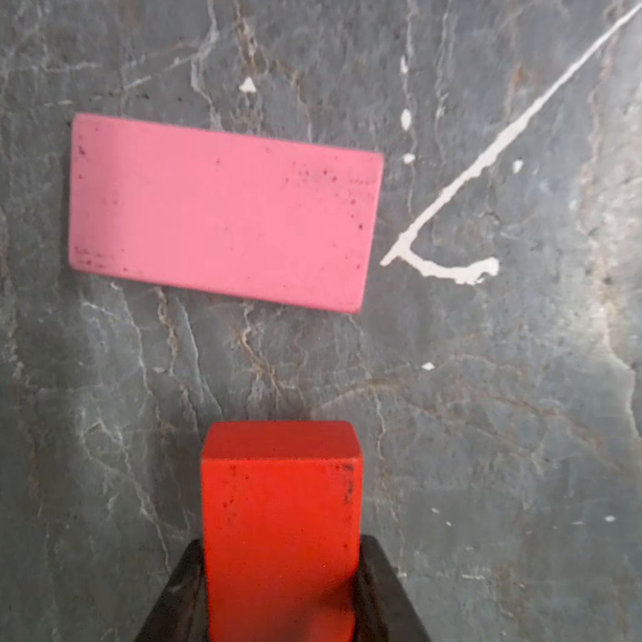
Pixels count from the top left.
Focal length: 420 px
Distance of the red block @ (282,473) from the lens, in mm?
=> 73 millimeters
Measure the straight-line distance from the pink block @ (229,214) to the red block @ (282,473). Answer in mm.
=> 46 millimeters
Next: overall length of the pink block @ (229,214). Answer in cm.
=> 5.9 centimeters
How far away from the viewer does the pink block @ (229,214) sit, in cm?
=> 8.1 centimeters
